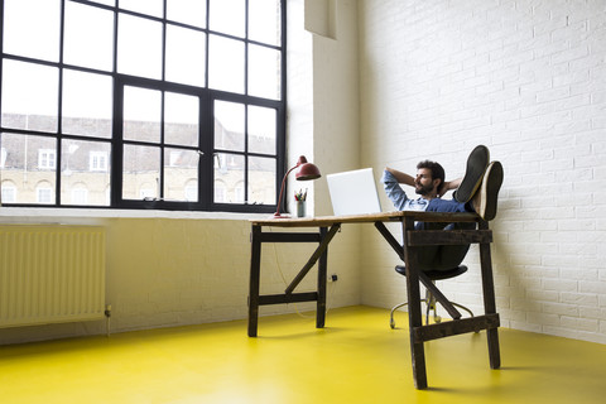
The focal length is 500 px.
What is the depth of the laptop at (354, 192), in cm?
306.6
